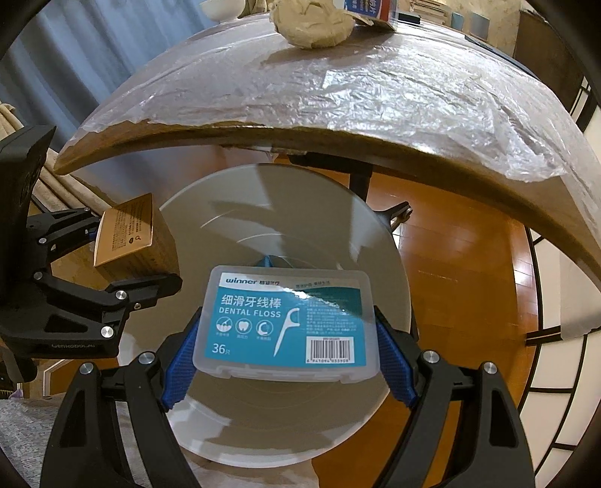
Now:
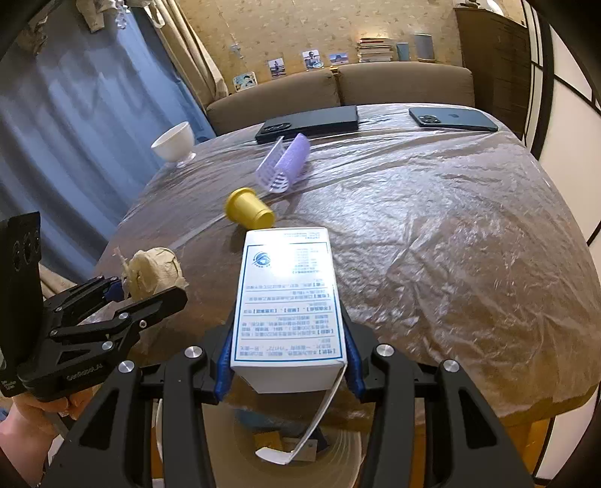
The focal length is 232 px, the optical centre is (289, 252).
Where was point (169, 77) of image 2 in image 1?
out of view
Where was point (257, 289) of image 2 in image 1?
moved
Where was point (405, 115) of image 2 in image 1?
[462, 36]
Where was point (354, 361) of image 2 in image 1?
on the gripper
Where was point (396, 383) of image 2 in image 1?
on the gripper
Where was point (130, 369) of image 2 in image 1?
on the gripper
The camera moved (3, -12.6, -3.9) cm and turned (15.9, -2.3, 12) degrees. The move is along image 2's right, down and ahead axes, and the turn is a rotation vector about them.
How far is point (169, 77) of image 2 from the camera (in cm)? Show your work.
Same point in image 1: out of view, so can't triangulate
Depth by eye ≈ 104.7 cm
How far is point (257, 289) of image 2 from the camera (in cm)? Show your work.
Same point in image 1: it moved, so can't triangulate
Depth by eye ≈ 10.3 cm
